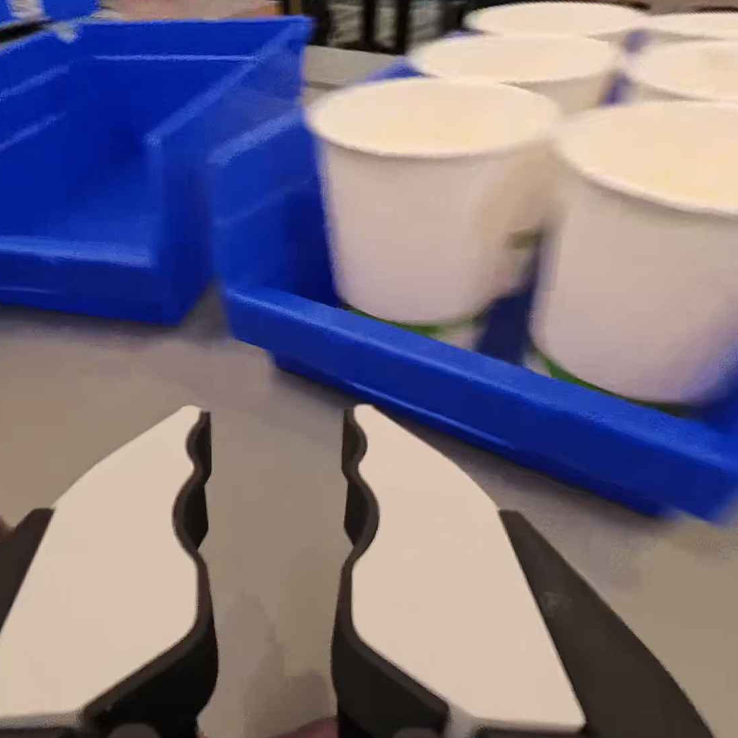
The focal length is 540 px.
In this image, is the spot at pixel (290,123) over 7.6 inches away from the camera? True or false?
true
What's the camera depth reading for the spot at pixel (666,598)?
7.6 inches
How much distance lies between the spot at pixel (478,695) and the spot at pixel (449,416), point to point?
6.2 inches
Relative to the camera, is the spot at pixel (478,695) farther off than the spot at pixel (65,310)? True or false?
false
